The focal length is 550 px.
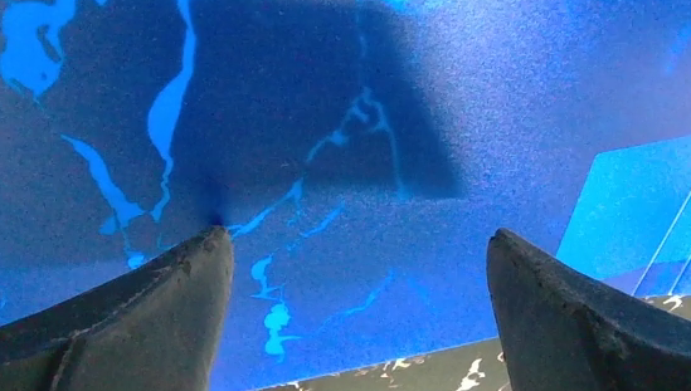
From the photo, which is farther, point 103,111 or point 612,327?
point 103,111

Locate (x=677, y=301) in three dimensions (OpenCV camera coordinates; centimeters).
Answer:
(15.9, 5.0, 25.4)

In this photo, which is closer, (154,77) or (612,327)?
(612,327)

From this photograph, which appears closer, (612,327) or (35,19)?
(612,327)

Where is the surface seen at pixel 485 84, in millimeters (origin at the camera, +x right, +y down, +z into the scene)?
(36, -28, 137)

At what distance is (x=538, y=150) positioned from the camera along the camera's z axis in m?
0.158

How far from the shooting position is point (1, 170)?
0.400 ft

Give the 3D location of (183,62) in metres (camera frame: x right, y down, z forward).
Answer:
(-0.034, -0.028, 0.114)

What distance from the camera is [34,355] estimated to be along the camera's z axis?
0.216 feet

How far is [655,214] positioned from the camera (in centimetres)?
19.3

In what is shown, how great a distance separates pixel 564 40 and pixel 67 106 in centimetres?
11.7

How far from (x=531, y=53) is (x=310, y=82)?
0.057 meters

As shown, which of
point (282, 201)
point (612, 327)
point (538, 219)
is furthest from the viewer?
point (538, 219)

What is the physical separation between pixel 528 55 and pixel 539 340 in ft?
0.230

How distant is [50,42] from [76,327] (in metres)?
0.057

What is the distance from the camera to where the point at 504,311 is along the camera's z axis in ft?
0.432

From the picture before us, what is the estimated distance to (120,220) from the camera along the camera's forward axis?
14.0cm

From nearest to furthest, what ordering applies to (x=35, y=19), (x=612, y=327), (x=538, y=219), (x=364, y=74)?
1. (x=612, y=327)
2. (x=35, y=19)
3. (x=364, y=74)
4. (x=538, y=219)

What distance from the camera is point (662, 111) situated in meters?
0.160

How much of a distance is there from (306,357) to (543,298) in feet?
0.398

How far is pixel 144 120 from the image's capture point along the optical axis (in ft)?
0.400

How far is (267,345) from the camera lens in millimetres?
193

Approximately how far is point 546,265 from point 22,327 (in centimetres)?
9.4
